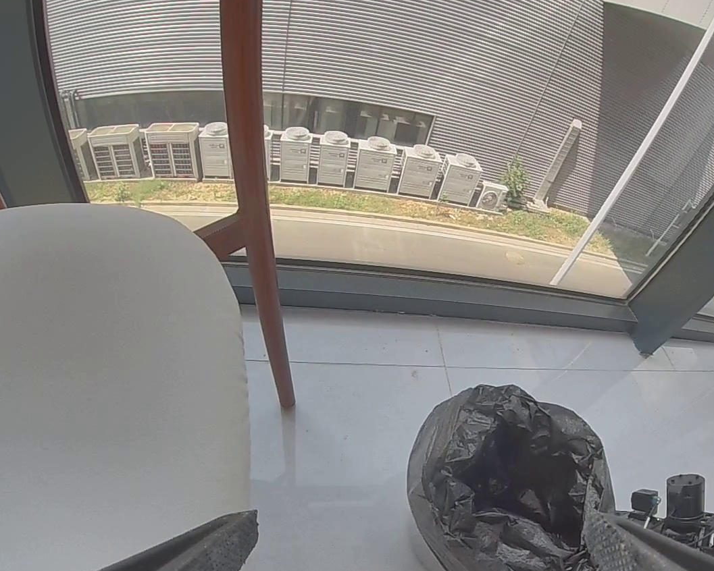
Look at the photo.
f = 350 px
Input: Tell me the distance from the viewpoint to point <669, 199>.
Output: Point <669, 199> sits about 64.5 cm away.
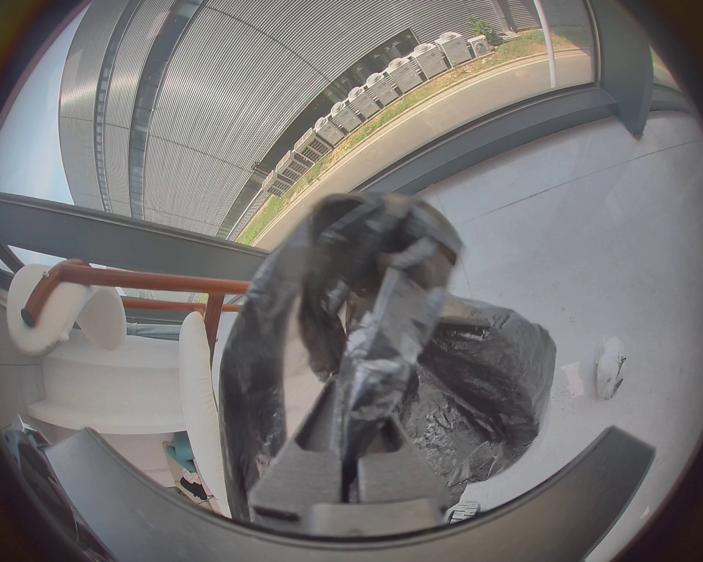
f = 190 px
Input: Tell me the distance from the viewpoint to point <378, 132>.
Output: Point <378, 132> sits about 44.2 cm away.
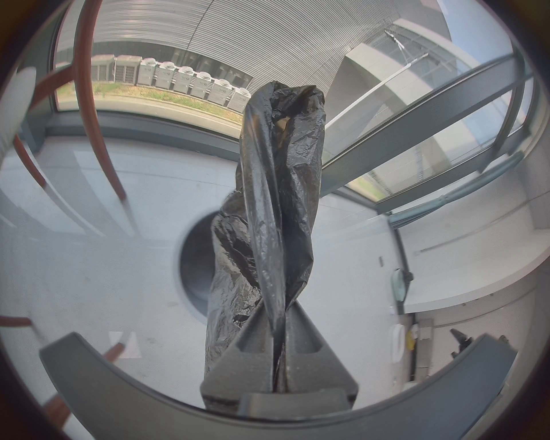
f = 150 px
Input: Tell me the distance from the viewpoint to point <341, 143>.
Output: Point <341, 143> sits about 72.6 cm away.
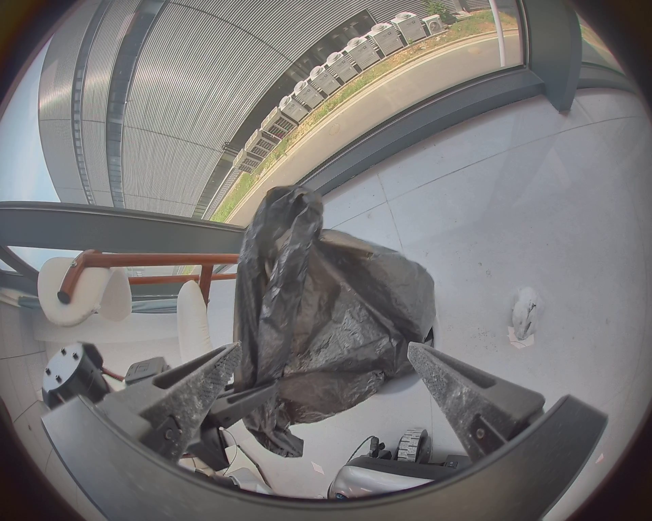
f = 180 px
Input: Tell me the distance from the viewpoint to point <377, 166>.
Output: Point <377, 166> sits about 51.4 cm away.
